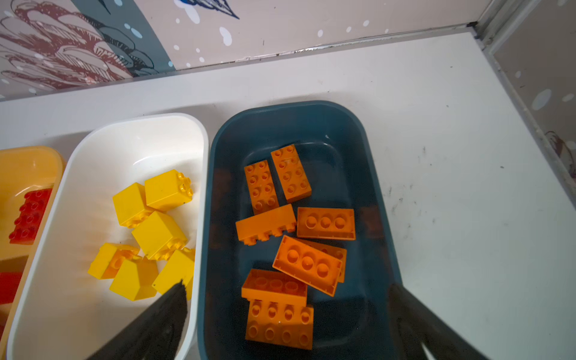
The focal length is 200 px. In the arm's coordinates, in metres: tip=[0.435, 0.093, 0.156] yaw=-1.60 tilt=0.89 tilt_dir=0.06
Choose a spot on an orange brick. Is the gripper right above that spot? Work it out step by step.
Orange brick: at (301, 260)
Going straight down, the gripper lands at: (300, 283)
Gap right in the picture ≈ 0.000 m
Gap up in the picture ≈ 0.020 m
Picture right, in the arm's axes = (cos(yaw), sin(yaw)) = (cos(-1.60), sin(-1.60)) = (-0.029, -1.000)
Picture up, in the arm's axes = (-sin(yaw), cos(yaw)) = (1.000, -0.029)
Move = gap right * picture right + gap up * picture up = 0.000 * (-0.029, -1.000) + 0.020 * (1.000, -0.029) = (0.020, -0.001) m
Goal = tip + move = (0.435, 0.093) + (0.020, -0.001) = (0.455, 0.092) m
Distance to move = sqrt(0.020^2 + (-0.001)^2) = 0.02002 m
Lined up (within 0.02 m)? 0.02002 >= 0.02, so no
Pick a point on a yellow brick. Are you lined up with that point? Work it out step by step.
Yellow brick: at (169, 191)
Going straight down, the gripper lands at: (300, 283)
Gap right in the picture ≈ -0.153 m
Gap up in the picture ≈ 0.090 m
Picture right, in the arm's axes = (cos(yaw), sin(yaw)) = (cos(-1.60), sin(-1.60)) = (-0.029, -1.000)
Picture up, in the arm's axes = (-sin(yaw), cos(yaw)) = (1.000, -0.029)
Move = gap right * picture right + gap up * picture up = -0.153 * (-0.029, -1.000) + 0.090 * (1.000, -0.029) = (0.094, 0.150) m
Goal = tip + move = (0.435, 0.093) + (0.094, 0.150) = (0.529, 0.243) m
Distance to move = sqrt(0.094^2 + 0.150^2) = 0.177 m
Lined up (within 0.02 m)? 0.177 >= 0.02, so no
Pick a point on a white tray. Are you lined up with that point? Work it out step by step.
White tray: at (70, 314)
Going straight down, the gripper lands at: (300, 283)
Gap right in the picture ≈ -0.239 m
Gap up in the picture ≈ -0.029 m
Picture right, in the arm's axes = (cos(yaw), sin(yaw)) = (cos(-1.60), sin(-1.60)) = (-0.029, -1.000)
Picture up, in the arm's axes = (-sin(yaw), cos(yaw)) = (1.000, -0.029)
Move = gap right * picture right + gap up * picture up = -0.239 * (-0.029, -1.000) + (-0.029) * (1.000, -0.029) = (-0.022, 0.240) m
Goal = tip + move = (0.435, 0.093) + (-0.022, 0.240) = (0.413, 0.333) m
Distance to move = sqrt((-0.022)^2 + 0.240^2) = 0.241 m
Lined up (within 0.02 m)? 0.241 >= 0.02, so no
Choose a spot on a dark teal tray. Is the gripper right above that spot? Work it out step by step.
Dark teal tray: at (325, 130)
Going straight down, the gripper lands at: (300, 283)
Gap right in the picture ≈ 0.034 m
Gap up in the picture ≈ 0.161 m
Picture right, in the arm's axes = (cos(yaw), sin(yaw)) = (cos(-1.60), sin(-1.60)) = (-0.029, -1.000)
Picture up, in the arm's axes = (-sin(yaw), cos(yaw)) = (1.000, -0.029)
Move = gap right * picture right + gap up * picture up = 0.034 * (-0.029, -1.000) + 0.161 * (1.000, -0.029) = (0.160, -0.039) m
Goal = tip + move = (0.435, 0.093) + (0.160, -0.039) = (0.595, 0.054) m
Distance to move = sqrt(0.160^2 + (-0.039)^2) = 0.165 m
Lined up (within 0.02 m)? 0.165 >= 0.02, so no
